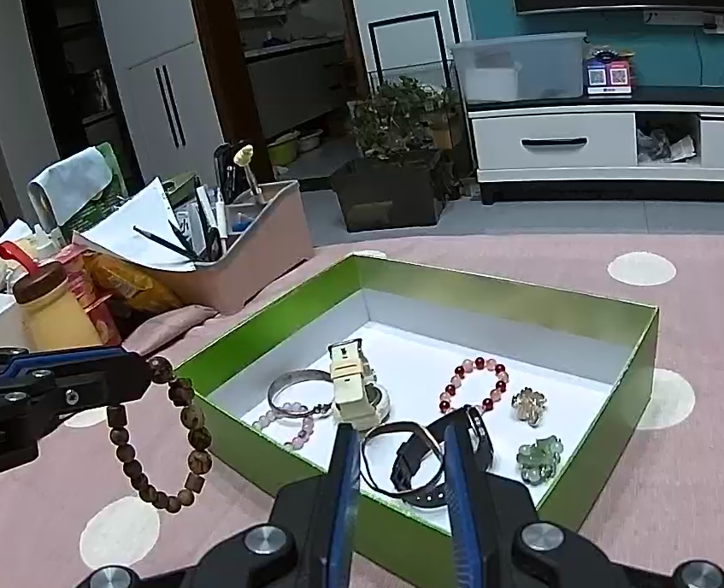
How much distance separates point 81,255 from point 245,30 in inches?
145.16

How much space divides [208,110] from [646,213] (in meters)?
2.253

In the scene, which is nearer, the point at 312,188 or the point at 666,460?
the point at 666,460

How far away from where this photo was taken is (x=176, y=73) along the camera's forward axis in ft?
8.733

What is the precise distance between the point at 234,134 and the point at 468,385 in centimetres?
265.4

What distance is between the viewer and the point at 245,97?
280.1cm

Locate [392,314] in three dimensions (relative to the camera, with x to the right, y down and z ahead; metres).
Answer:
(0.028, 0.019, 0.477)

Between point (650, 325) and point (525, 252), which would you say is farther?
point (525, 252)

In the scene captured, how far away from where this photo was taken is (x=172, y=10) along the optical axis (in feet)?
8.089

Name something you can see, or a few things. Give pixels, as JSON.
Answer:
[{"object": "brown wooden bead bracelet", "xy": [155, 433]}, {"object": "thin metal ring", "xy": [401, 456]}]

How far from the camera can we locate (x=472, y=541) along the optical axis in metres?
0.077

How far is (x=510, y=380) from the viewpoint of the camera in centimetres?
38.1

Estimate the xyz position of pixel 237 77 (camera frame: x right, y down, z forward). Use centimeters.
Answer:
(-71.2, -120.5, 271.4)

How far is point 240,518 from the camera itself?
0.320 m

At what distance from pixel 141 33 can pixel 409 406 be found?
306.1 centimetres

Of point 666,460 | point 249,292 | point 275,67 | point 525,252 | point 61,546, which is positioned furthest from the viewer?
point 275,67

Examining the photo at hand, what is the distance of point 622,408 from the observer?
0.861ft

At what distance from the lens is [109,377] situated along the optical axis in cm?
18.0
